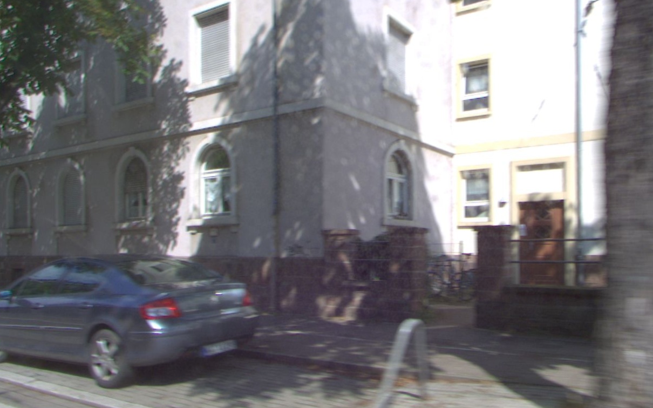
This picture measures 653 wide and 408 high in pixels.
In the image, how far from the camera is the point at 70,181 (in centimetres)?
1664

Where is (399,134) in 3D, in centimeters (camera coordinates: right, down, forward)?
(178, -161, 1279)

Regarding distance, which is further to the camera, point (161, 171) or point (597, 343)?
point (161, 171)

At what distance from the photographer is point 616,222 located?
130 inches

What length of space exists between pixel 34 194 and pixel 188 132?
744 cm

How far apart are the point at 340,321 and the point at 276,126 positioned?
13.6 ft

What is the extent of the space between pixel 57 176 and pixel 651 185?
16934mm

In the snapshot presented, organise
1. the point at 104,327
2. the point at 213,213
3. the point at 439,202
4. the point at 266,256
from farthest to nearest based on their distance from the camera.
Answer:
the point at 439,202, the point at 213,213, the point at 266,256, the point at 104,327

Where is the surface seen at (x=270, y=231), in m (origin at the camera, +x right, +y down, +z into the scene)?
(-1.17, 0.57, 11.42)

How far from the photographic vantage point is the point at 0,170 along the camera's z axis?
19094 millimetres

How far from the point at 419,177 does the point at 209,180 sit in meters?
5.17

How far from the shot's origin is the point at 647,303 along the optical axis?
3109 mm

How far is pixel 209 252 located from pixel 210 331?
653 centimetres

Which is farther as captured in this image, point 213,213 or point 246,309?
point 213,213

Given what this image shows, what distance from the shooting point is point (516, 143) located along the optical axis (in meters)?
14.2

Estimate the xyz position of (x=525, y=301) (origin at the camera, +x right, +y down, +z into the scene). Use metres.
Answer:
(3.10, 1.46, 7.88)

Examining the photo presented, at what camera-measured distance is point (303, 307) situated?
10.6 meters

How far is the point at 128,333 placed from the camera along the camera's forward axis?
597 cm

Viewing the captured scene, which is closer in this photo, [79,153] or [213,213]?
[213,213]

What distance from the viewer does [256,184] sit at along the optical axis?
38.4 ft

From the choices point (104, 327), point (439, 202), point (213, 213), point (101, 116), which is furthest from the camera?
point (101, 116)

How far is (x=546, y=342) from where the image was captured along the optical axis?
7.21m

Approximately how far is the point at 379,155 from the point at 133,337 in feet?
24.5
